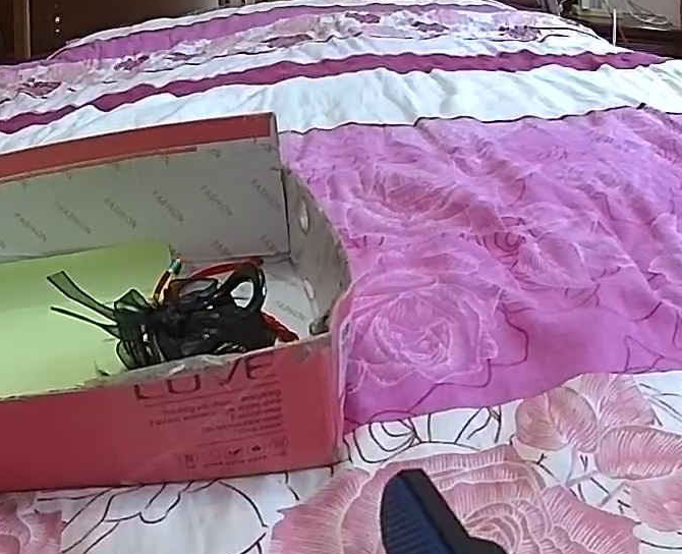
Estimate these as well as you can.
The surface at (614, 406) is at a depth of 0.218 meters.
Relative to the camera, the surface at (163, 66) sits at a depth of 1.194 meters.
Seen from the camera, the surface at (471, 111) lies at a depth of 0.645 meters.
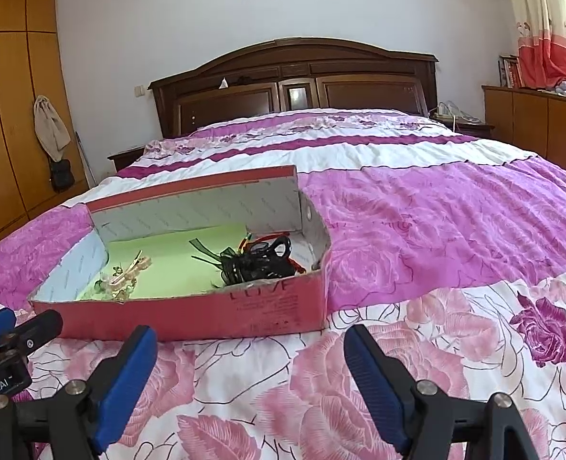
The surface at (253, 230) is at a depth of 0.349 meters.
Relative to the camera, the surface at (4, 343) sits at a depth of 0.091 meters.
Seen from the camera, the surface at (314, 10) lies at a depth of 1.610 meters.
